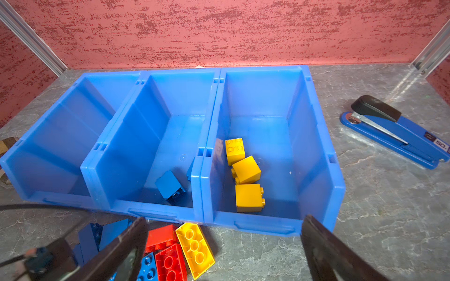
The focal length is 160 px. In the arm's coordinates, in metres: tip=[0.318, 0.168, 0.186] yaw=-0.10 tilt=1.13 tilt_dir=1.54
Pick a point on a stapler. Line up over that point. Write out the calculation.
Stapler: at (394, 131)
Spot straight below the gripper: (239, 252)
Error right in the picture ≈ 0.279 m
Error up in the picture ≈ 0.162 m
Picture right, in the arm's axes = (cos(yaw), sin(yaw)) = (cos(-0.10), sin(-0.10)) = (0.995, -0.100)
Picture up, in the arm's axes = (-sin(yaw), cos(yaw)) = (0.100, 0.995)
Move = error right × picture right + error up × picture up = 0.279 × (0.995, -0.100) + 0.162 × (0.100, 0.995) = (0.294, 0.133) m
Goal = tip + move = (0.318, 0.168) + (0.294, 0.133) = (0.612, 0.301) m
Distance to move = √(0.294² + 0.133²) = 0.323 m
Lined up before moving (within 0.02 m)? 0.323 ≥ 0.02, so no
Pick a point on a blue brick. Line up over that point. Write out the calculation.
Blue brick: at (170, 185)
Spot straight below the gripper: (239, 252)
Error right in the picture ≈ -0.107 m
Error up in the picture ≈ 0.084 m
Picture right, in the arm's axes = (cos(yaw), sin(yaw)) = (cos(-0.10), sin(-0.10)) = (0.995, -0.100)
Picture up, in the arm's axes = (-sin(yaw), cos(yaw)) = (0.100, 0.995)
Move = error right × picture right + error up × picture up = -0.107 × (0.995, -0.100) + 0.084 × (0.100, 0.995) = (-0.098, 0.094) m
Goal = tip + move = (0.318, 0.168) + (-0.098, 0.094) = (0.220, 0.262) m
Distance to move = √((-0.098)² + 0.094²) = 0.136 m
Lined up before moving (within 0.02 m)? 0.136 ≥ 0.02, so no
